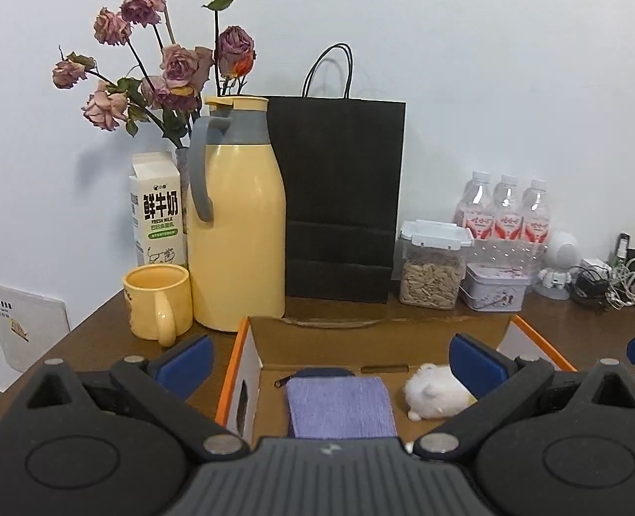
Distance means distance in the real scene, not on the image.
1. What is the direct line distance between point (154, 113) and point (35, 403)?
61.1 centimeters
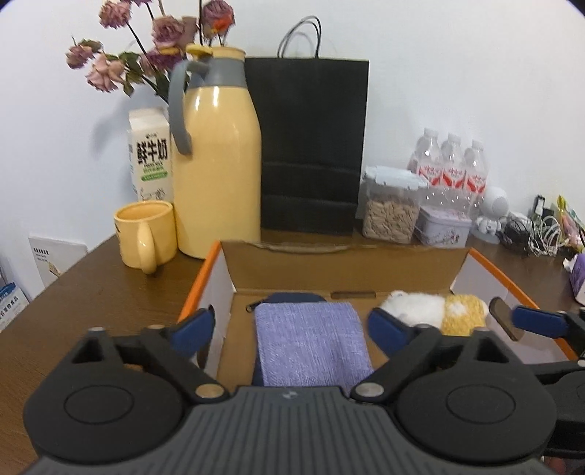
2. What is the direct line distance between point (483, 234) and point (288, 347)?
58.8 centimeters
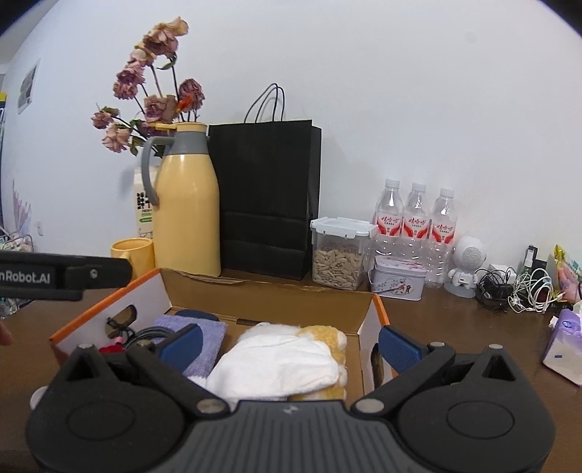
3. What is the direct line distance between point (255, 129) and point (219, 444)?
56.8 centimeters
